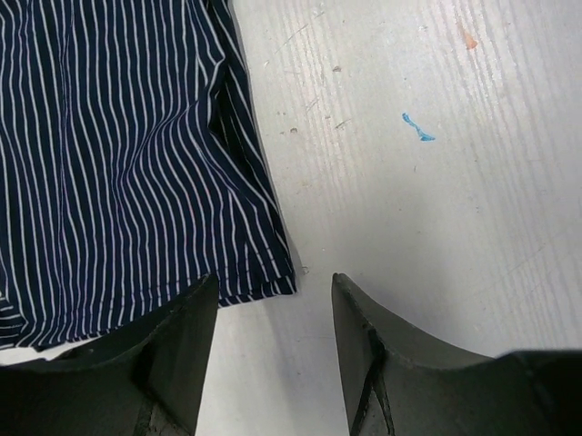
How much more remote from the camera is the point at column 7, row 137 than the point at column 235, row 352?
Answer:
3 cm
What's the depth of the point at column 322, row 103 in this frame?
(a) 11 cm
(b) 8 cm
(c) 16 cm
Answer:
c
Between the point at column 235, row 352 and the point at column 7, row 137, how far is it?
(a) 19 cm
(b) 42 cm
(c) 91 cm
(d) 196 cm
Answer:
a
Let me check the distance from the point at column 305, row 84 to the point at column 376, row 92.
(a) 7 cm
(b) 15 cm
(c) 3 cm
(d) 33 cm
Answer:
c
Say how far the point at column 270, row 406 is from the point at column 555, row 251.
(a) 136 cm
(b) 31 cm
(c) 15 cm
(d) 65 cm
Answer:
c
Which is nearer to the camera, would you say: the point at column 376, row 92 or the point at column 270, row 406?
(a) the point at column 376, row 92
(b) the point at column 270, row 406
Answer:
a
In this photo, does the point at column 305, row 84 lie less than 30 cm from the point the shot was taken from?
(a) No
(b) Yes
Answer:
b
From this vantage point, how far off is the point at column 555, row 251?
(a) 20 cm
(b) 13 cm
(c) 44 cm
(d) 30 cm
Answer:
b
